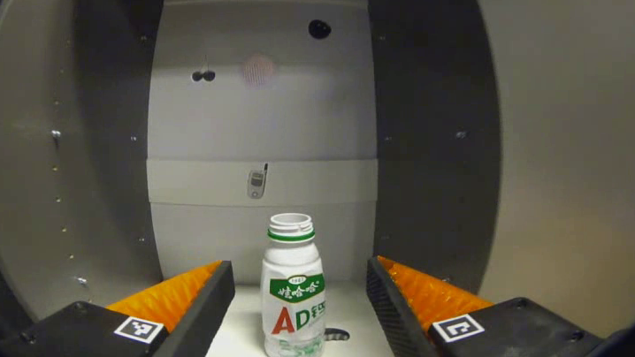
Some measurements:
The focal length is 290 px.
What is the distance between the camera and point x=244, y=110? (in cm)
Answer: roughly 37.9 centimetres
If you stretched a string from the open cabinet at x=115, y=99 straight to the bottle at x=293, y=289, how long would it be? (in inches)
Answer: roughly 11.9 inches
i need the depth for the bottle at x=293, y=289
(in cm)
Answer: roughly 22.1 centimetres
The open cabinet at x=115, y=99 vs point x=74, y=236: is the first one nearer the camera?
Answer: no
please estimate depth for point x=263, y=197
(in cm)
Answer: roughly 40.2 centimetres
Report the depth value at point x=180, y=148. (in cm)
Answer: roughly 37.0 centimetres
